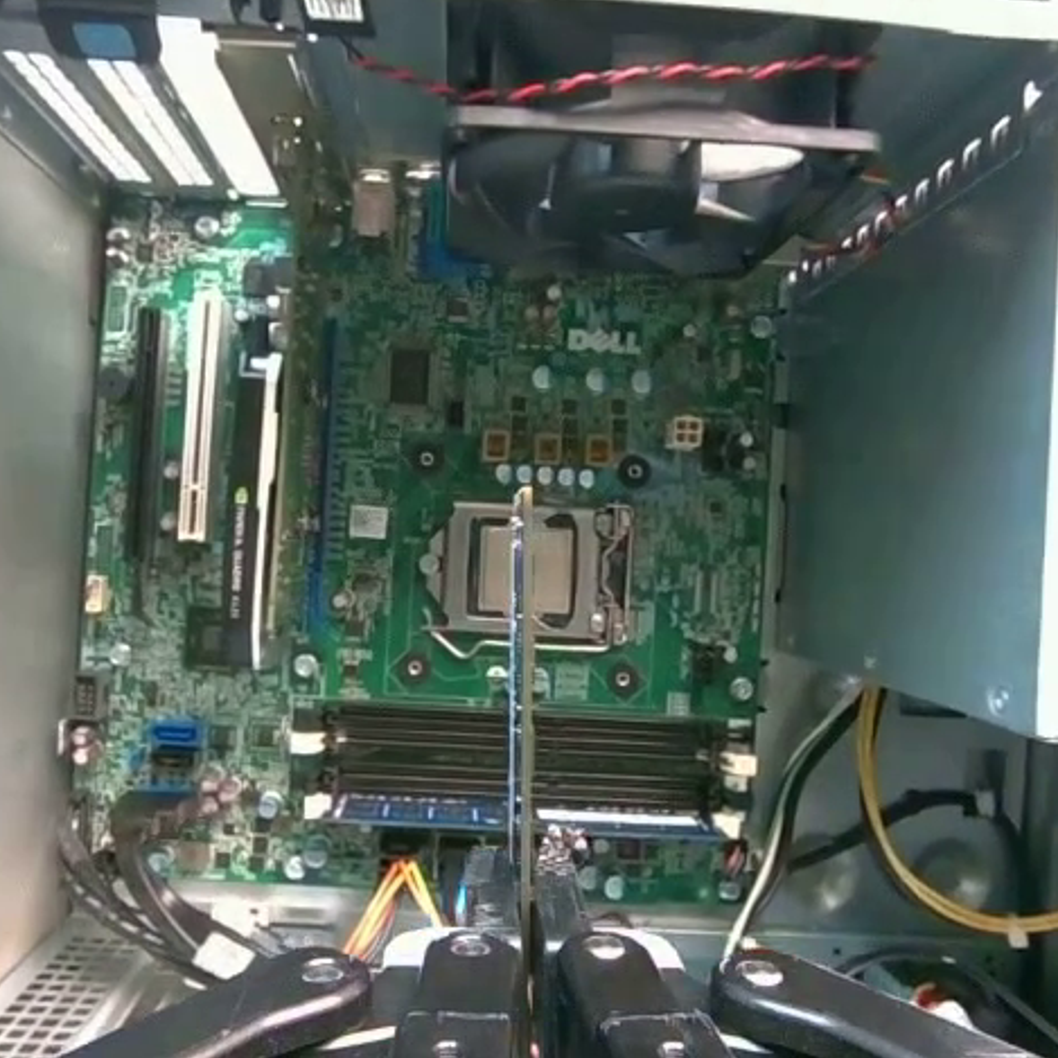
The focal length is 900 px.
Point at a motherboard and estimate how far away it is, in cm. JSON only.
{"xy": [328, 407], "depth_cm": 31.2}
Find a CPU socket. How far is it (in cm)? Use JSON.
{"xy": [580, 544], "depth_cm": 31.9}
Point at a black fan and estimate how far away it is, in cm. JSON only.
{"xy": [675, 177], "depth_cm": 21.3}
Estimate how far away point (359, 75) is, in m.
0.228
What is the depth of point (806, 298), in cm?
32.2
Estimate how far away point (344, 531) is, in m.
0.322
